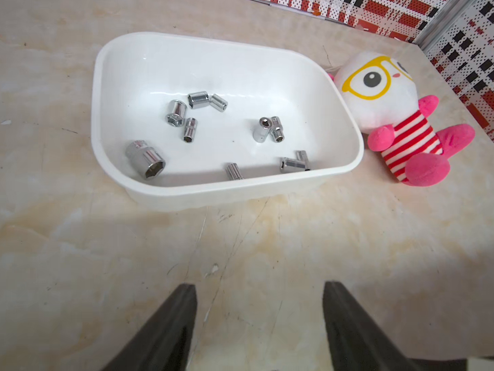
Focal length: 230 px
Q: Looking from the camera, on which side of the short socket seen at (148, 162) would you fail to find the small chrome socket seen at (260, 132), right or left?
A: left
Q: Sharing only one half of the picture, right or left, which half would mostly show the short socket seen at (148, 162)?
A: left
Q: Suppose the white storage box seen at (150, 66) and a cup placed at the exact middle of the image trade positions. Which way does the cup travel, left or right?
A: left
